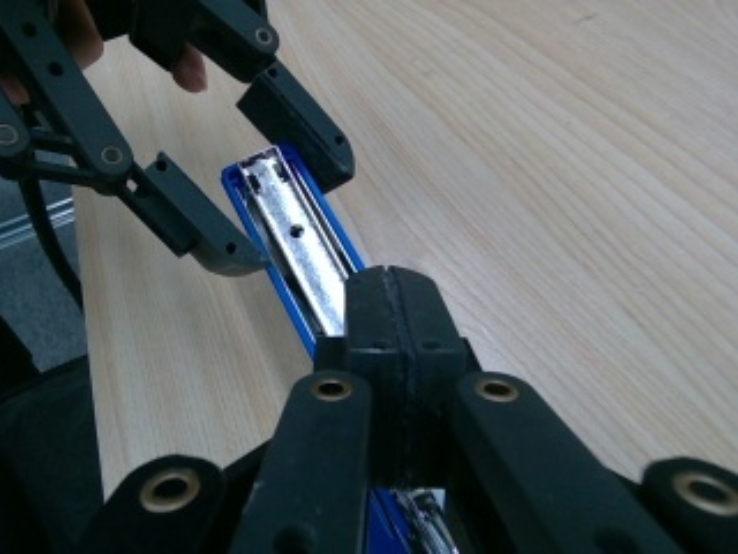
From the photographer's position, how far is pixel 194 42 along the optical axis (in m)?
0.156

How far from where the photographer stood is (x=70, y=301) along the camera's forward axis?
1.017 meters

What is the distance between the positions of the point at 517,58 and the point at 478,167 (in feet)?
0.291

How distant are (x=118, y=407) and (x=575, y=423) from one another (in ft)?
0.503

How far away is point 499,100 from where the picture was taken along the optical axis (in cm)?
25.5

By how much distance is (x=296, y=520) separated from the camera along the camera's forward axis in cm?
4.8

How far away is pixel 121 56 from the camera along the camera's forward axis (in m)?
0.326

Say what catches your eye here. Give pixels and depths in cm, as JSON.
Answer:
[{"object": "stapler", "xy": [300, 248], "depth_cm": 13.8}]

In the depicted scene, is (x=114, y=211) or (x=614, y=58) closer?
(x=114, y=211)

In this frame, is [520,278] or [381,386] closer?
[381,386]

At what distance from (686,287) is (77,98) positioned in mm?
198

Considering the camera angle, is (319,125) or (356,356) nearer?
(356,356)

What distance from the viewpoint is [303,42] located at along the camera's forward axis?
0.310 m

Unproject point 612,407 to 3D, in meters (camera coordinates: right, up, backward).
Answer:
(0.075, -0.040, -0.158)

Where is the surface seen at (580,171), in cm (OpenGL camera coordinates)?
(9.0, 4.5, -22.0)

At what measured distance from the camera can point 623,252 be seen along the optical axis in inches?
7.58

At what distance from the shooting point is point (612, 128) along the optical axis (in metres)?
0.235

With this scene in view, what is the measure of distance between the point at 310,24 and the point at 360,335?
0.986 feet
